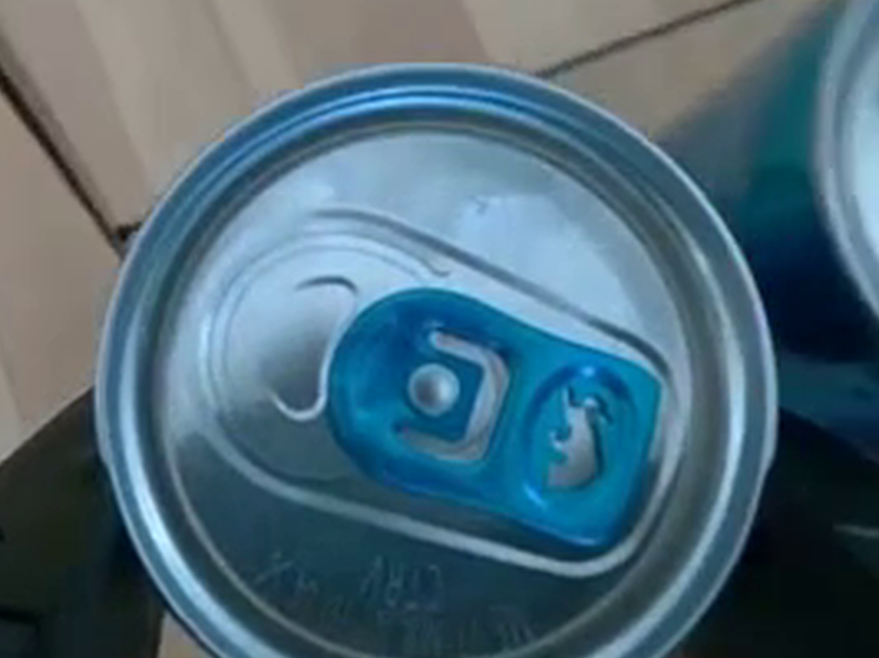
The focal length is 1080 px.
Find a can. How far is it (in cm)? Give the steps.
Position in the image: (441, 355)
Edge pixels: (152, 213), (716, 589)
Apparent span = sqrt((716 - 152)^2 + (589 - 213)^2) = 678 px
Physical span ≈ 5.1 cm
Distance from the camera = focal length * physical span / apparent span = 1080 * 5.1 / 678 = 8.1 cm
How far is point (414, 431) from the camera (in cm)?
8.1
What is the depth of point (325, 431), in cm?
8.2
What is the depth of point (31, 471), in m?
0.082
